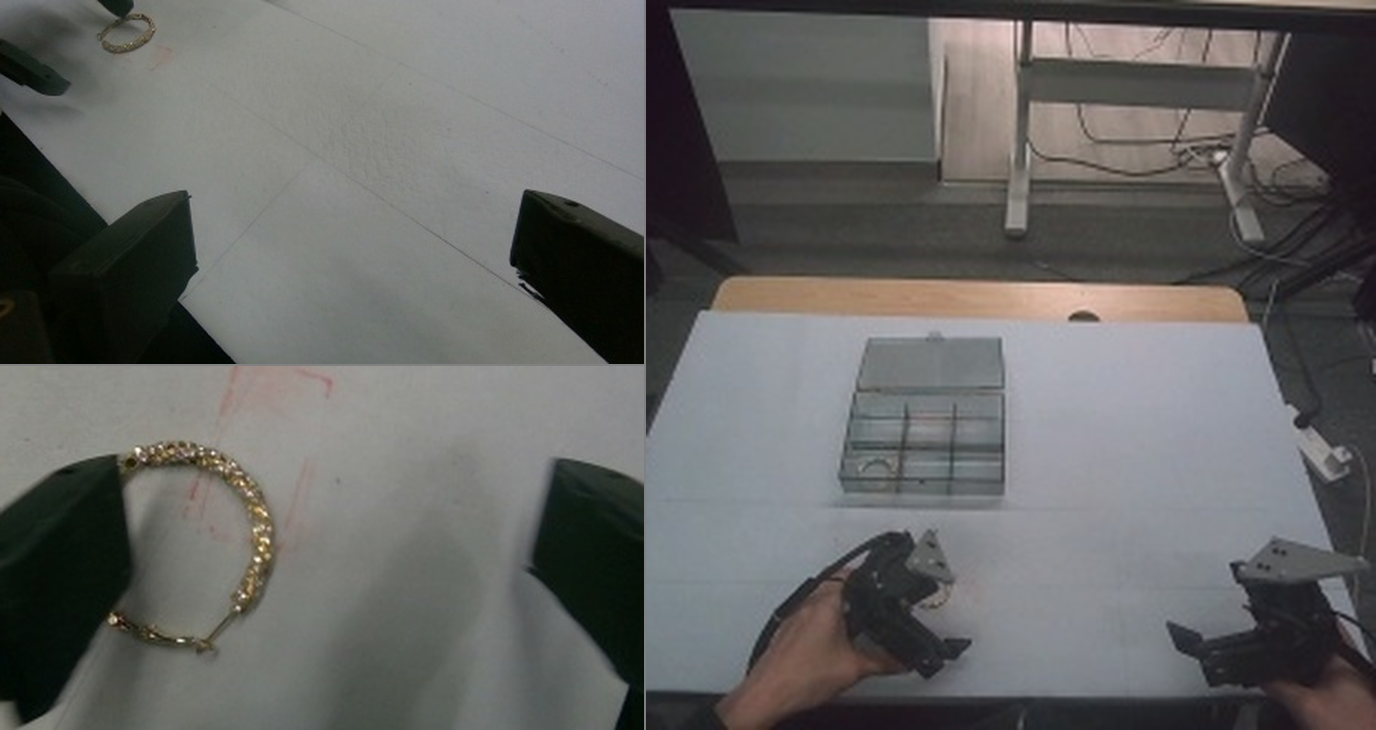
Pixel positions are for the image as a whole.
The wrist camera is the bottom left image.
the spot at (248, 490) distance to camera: 10.7 cm
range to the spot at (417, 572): 11.0 cm
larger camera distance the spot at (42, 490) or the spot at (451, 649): the spot at (451, 649)
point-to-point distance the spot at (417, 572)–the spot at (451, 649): 1.8 cm
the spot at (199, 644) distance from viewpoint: 10.2 cm
